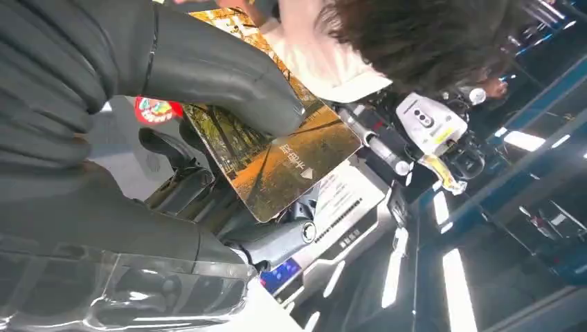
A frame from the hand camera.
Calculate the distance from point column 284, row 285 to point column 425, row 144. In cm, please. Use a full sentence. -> Going straight from point column 284, row 285 to point column 425, row 144 covers 567 cm.
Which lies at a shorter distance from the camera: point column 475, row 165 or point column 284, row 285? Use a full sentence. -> Weighing point column 475, row 165 against point column 284, row 285 for camera distance, the nearer is point column 475, row 165.
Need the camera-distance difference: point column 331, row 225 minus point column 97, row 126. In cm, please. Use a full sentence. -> The depth of point column 331, row 225 exceeds that of point column 97, row 126 by 457 cm.
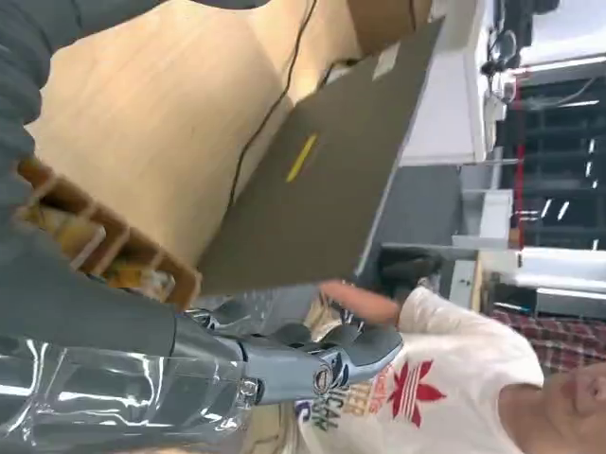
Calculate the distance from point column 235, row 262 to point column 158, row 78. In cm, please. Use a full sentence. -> Going straight from point column 235, row 262 to point column 158, row 78 covers 21 cm.
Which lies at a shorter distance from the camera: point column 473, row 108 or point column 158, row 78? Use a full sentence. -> Weighing point column 473, row 108 against point column 158, row 78 for camera distance, the nearer is point column 158, row 78.
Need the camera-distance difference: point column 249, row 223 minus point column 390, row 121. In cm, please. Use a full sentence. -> The depth of point column 249, row 223 exceeds that of point column 390, row 121 by 8 cm.
